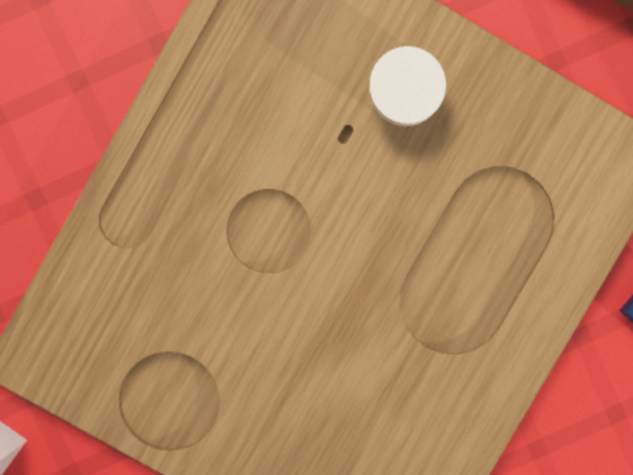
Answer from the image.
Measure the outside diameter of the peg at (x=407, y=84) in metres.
About 0.03 m.
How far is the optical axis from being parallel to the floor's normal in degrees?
About 3°.
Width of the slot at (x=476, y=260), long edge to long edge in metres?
About 0.04 m.
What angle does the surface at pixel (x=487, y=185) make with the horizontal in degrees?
About 0°.
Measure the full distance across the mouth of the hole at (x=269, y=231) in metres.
About 0.03 m.
